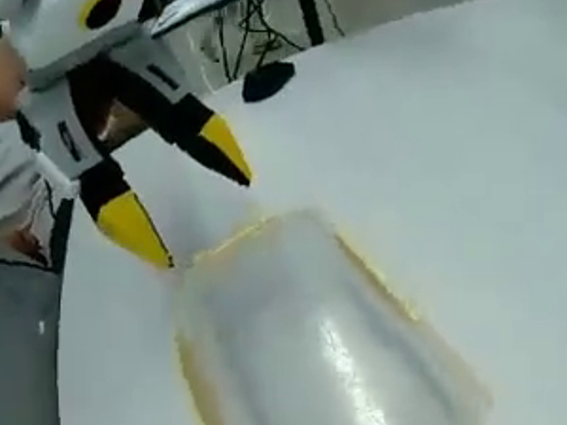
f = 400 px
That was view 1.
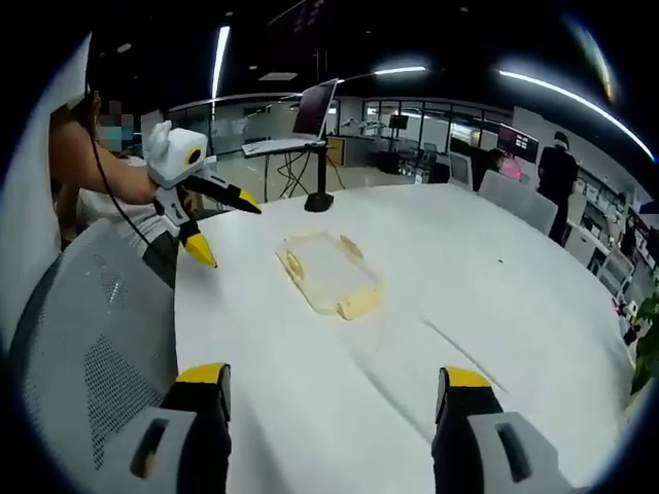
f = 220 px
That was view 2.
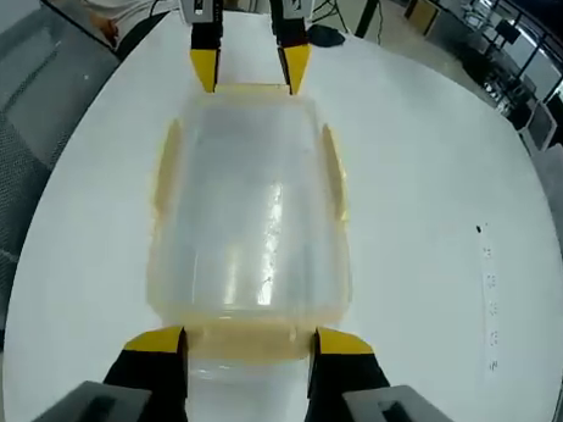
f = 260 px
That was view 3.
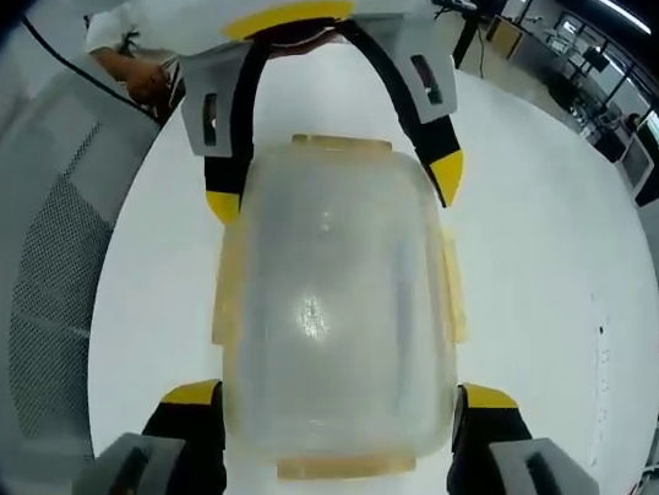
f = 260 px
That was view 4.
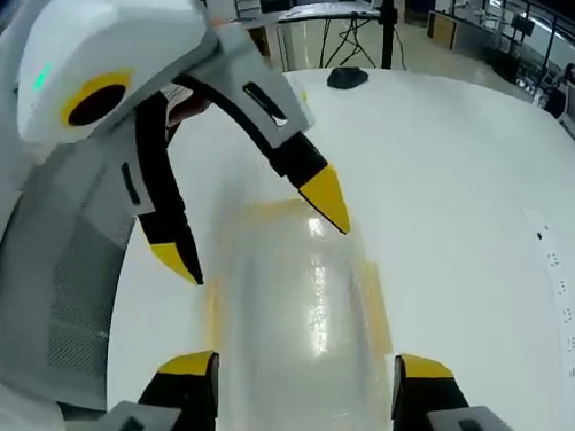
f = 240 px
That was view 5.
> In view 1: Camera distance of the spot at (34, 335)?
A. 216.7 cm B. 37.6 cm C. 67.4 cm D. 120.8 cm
B.
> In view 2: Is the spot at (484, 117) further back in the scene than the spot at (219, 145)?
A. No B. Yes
A.
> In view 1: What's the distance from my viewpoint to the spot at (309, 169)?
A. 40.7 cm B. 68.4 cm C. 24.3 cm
A.
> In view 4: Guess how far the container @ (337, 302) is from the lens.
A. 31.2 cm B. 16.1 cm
B.
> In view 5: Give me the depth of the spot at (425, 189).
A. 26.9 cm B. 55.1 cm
A.
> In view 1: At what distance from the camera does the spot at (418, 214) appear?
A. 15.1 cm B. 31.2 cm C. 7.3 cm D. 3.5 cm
B.
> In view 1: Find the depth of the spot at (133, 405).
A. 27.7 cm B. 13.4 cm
A.
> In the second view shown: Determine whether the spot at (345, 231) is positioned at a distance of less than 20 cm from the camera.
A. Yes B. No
B.
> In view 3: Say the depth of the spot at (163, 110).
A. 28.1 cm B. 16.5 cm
A.
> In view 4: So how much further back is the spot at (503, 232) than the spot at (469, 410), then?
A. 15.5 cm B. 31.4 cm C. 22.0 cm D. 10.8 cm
A.
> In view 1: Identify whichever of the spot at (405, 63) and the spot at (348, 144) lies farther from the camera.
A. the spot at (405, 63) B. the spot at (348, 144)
A.
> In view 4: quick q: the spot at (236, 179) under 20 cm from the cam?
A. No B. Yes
B.
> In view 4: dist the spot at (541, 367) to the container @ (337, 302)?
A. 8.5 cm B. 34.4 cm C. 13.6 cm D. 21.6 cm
D.
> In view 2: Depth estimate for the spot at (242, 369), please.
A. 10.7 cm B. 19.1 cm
B.
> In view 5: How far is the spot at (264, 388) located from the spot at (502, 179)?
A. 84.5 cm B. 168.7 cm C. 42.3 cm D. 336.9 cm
C.
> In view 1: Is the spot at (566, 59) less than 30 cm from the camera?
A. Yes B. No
B.
